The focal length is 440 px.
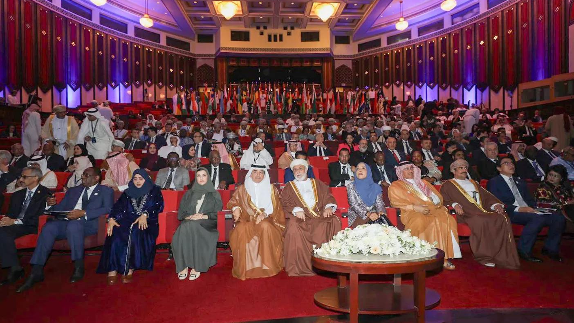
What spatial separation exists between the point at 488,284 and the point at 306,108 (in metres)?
14.5

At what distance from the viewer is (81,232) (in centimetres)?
458

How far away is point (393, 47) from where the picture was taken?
22.9 meters

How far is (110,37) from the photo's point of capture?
19.3 metres

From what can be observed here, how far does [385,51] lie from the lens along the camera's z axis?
2335 centimetres

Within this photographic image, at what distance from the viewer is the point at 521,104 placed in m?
15.4

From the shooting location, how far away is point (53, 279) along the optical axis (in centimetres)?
451

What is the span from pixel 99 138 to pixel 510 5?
15377 millimetres

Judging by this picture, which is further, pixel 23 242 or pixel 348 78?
pixel 348 78

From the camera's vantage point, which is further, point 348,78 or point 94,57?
point 348,78

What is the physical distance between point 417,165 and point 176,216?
12.1ft

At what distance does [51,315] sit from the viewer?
11.4ft

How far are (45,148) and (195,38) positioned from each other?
1862 centimetres

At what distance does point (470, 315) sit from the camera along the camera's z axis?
3341 mm

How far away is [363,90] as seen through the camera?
65.4 ft

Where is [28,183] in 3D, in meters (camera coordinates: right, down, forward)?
(-2.85, 0.25, 4.84)

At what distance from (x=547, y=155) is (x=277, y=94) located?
1217cm

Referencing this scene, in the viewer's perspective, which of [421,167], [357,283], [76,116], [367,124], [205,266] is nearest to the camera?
[357,283]

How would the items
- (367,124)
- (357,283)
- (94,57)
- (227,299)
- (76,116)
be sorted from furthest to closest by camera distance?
(94,57) → (76,116) → (367,124) → (227,299) → (357,283)

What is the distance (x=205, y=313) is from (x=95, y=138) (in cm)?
524

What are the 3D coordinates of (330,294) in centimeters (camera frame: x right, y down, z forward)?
(32, 100, 327)

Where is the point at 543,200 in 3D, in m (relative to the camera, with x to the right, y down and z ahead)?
(3.16, 0.49, 5.41)

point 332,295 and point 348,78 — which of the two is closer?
point 332,295
